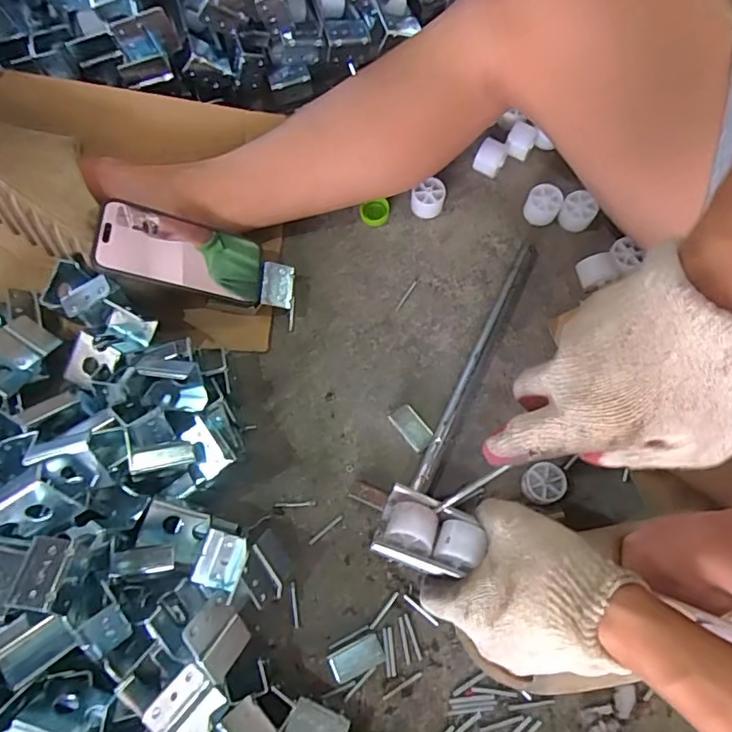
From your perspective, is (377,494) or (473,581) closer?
(473,581)

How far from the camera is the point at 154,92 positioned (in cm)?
53.3

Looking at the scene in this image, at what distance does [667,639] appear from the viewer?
0.890 ft

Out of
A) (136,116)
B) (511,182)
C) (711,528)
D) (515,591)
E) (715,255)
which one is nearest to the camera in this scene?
(715,255)

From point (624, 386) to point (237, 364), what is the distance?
1.276 feet

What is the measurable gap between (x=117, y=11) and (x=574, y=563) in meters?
0.612

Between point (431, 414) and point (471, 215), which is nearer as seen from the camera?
point (431, 414)

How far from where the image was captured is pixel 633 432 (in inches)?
9.02

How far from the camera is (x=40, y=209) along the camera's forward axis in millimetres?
454

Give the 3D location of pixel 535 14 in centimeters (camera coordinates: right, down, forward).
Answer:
(13.9, -28.8, 43.8)

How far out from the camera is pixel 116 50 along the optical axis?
0.536 meters

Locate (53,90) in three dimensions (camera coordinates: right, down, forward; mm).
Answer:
(-294, -259, 501)

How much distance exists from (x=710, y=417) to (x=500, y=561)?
167mm

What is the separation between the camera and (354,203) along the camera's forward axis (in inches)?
21.53

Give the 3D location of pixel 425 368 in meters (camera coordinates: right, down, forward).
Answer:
(0.059, 0.002, 0.530)

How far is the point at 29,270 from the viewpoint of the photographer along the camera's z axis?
0.561 meters

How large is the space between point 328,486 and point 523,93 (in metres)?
0.396

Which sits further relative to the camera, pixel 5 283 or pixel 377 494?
pixel 5 283

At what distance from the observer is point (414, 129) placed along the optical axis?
1.641ft

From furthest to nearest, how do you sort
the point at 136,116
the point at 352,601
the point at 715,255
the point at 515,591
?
the point at 136,116
the point at 352,601
the point at 515,591
the point at 715,255

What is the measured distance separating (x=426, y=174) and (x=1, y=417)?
438mm

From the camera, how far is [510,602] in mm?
324

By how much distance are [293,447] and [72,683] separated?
245mm
